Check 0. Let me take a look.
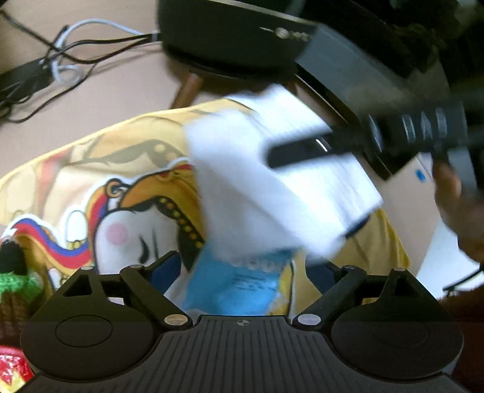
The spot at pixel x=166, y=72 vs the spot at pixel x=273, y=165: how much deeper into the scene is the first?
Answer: 17.5 cm
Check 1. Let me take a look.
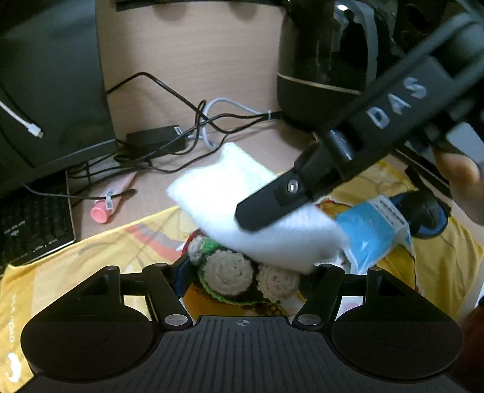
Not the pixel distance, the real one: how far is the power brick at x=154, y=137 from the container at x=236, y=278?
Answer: 35.5 cm
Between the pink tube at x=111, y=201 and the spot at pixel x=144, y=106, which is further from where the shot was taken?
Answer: The spot at pixel x=144, y=106
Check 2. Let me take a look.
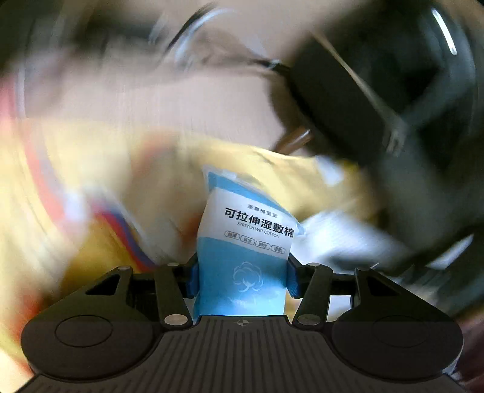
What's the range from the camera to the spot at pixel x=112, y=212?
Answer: 15.6 cm
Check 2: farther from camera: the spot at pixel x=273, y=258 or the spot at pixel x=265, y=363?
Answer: The spot at pixel x=273, y=258
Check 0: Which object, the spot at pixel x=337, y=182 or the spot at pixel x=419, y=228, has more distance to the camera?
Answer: The spot at pixel x=419, y=228
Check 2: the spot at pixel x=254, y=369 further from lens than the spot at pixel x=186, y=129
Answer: Nope
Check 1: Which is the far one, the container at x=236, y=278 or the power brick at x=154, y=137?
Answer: The power brick
